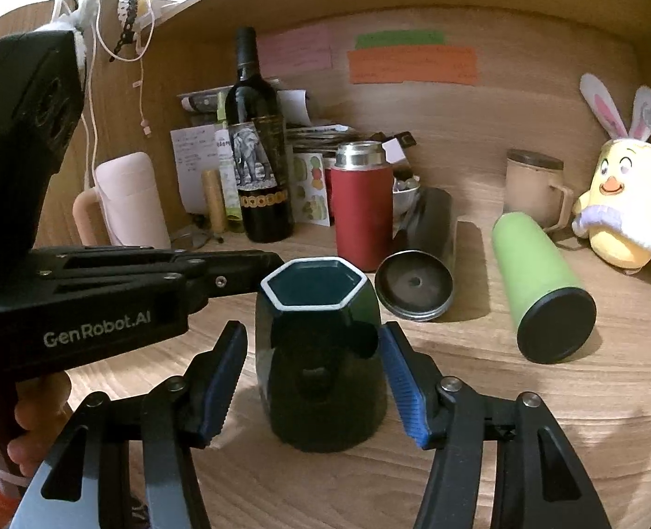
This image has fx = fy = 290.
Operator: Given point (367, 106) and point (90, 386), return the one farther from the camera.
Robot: Point (367, 106).
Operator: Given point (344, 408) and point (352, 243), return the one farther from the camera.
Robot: Point (352, 243).
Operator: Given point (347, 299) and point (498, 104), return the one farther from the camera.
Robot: Point (498, 104).
